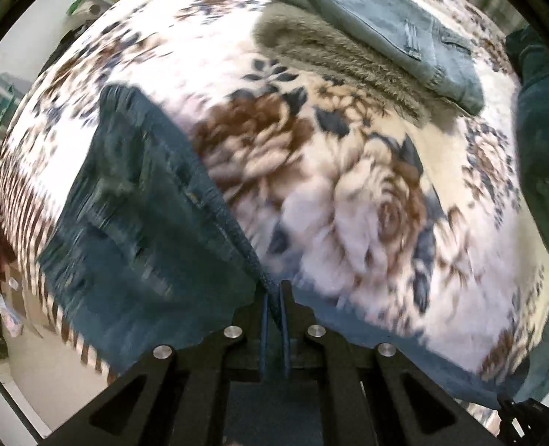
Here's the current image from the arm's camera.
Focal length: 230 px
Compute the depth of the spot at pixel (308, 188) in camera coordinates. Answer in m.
0.295 m, roughly.
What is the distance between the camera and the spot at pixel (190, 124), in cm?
Its depth is about 30.1 cm.
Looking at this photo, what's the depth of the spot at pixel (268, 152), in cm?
Looks like 29.9 cm.
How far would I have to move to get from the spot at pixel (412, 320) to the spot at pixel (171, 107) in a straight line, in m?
Looks like 0.509 m.
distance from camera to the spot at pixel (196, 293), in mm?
200 mm from the camera.
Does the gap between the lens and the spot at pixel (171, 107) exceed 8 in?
yes
